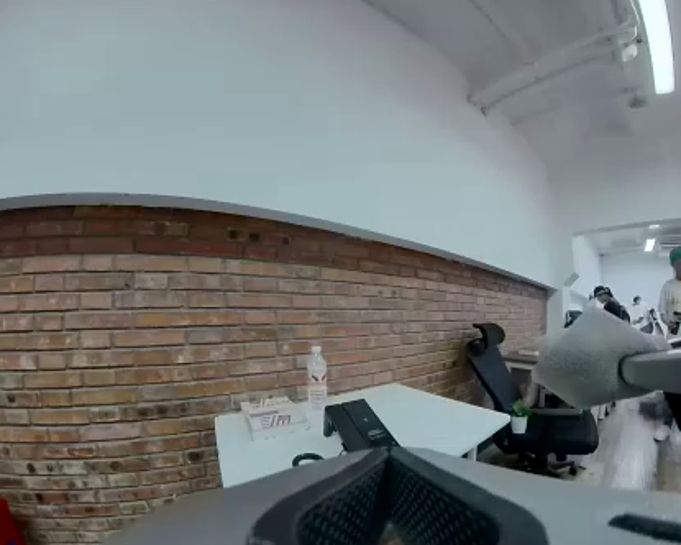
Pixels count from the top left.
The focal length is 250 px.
What's the camera depth reading for the telephone at column 360, row 422?
Answer:
Its depth is about 20.6in.
The spot at column 373, row 393 from the telephone at column 360, row 422, distance?
Answer:
Roughly 18.9in in a straight line.
The spot at column 502, row 158 to the spot at column 473, row 380, how far?
Answer:
Roughly 73.8in.
Depth-wise, the spot at column 373, row 393 or the spot at column 502, row 158: which comes first?
Answer:
The spot at column 373, row 393 is closer to the camera.
